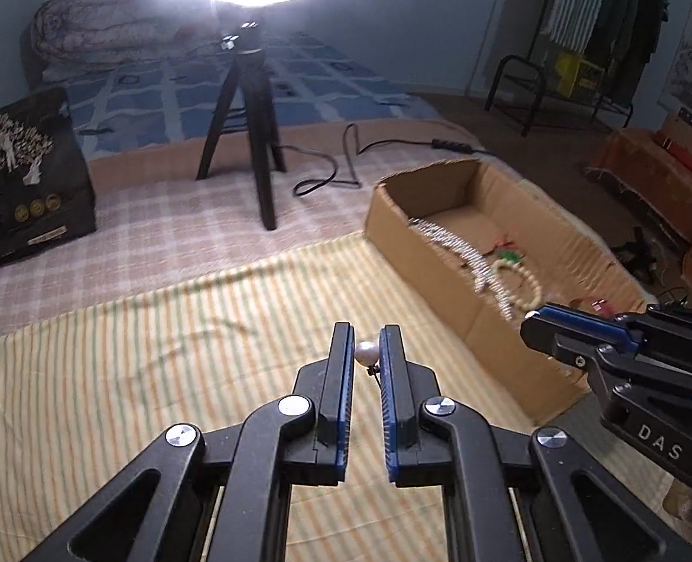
**Question:** hey which is further back, the spot at x=609, y=47 or the pearl earring at x=365, y=353
1: the pearl earring at x=365, y=353 2: the spot at x=609, y=47
**Answer:** 2

**Question:** Is it the case that the spot at x=554, y=244 lies farther from the camera than the spot at x=525, y=443?
1: Yes 2: No
**Answer:** 1

**Question:** Depth reading at the spot at x=269, y=94?
1: 19.6 cm 2: 6.4 cm 3: 11.2 cm 4: 34.2 cm
**Answer:** 4

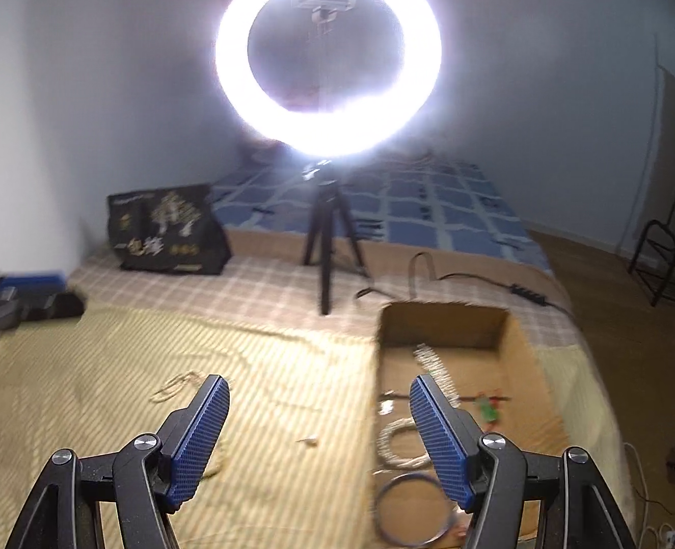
**Question:** hey which is further back, the tripod at x=326, y=244 or the box at x=444, y=321
1: the box 2: the tripod
**Answer:** 2

**Question:** Is it the case that the spot at x=163, y=212 lies farther from the camera than the spot at x=403, y=481?
1: Yes 2: No
**Answer:** 1

**Question:** Depth reading at the spot at x=507, y=58?
1: 58.4 cm 2: 213.9 cm 3: 111.7 cm 4: 30.5 cm
**Answer:** 3

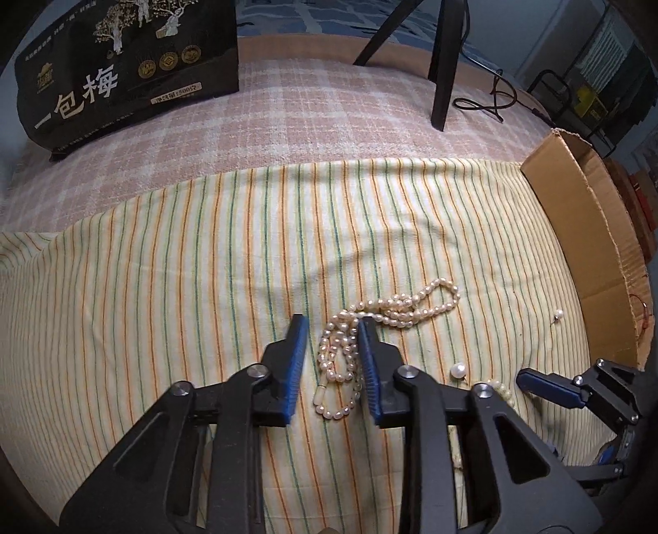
**Question:** hey which is further back, the spot at x=304, y=300 or the spot at x=502, y=189
1: the spot at x=502, y=189 2: the spot at x=304, y=300
**Answer:** 1

**Question:** Is it the case that the spot at x=525, y=298 lies farther from the camera than the spot at x=185, y=282?
1: No 2: Yes
**Answer:** 2

**Question:** Depth reading at the spot at x=460, y=225?
1: 15.1 cm 2: 9.7 cm 3: 23.6 cm
**Answer:** 1

